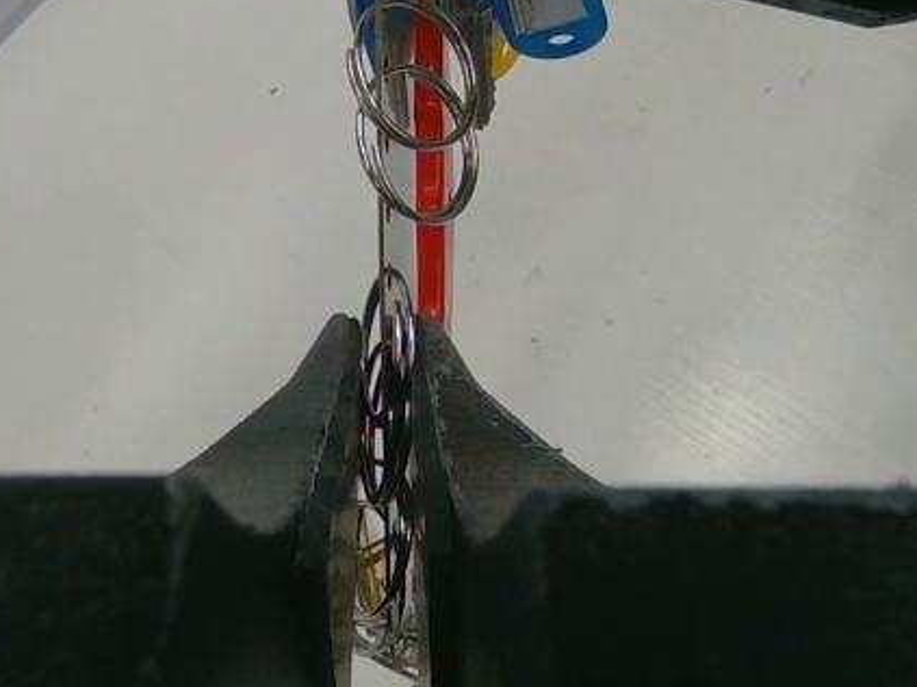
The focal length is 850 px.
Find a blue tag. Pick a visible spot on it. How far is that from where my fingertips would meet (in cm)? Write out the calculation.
Where the fingertips would meet: at (393, 330), depth ≈ 14.9 cm
Blue tag: at (549, 7), depth ≈ 12.6 cm
Ahead = object depth − fingertip depth = 12.6 − 14.9 = -2.3 cm
Right of the fingertips ≈ 2.3 cm
Down from the fingertips ≈ -5.1 cm
Distance = √(ahead² + right² + down²) = √((-2.3)² + 2.3² + (-5.1)²) = 6.0 cm
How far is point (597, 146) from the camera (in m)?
0.524
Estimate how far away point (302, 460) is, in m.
0.083
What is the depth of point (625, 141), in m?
0.522
